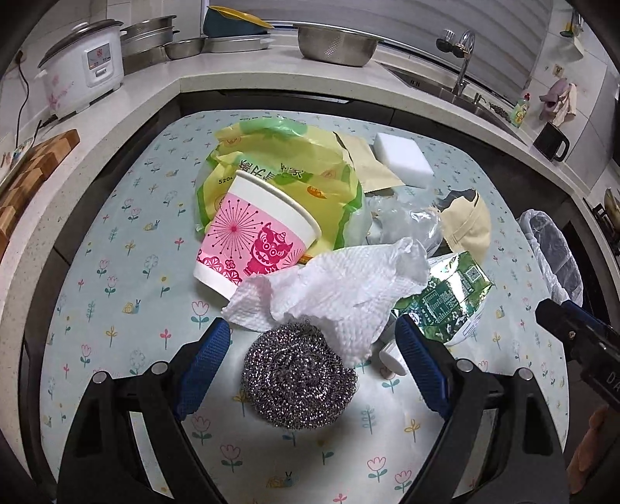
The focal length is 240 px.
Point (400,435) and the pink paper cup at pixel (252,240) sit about 187 millimeters from each other.
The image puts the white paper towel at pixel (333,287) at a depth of 157 millimeters.
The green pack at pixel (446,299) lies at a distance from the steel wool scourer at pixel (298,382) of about 141 millimeters.
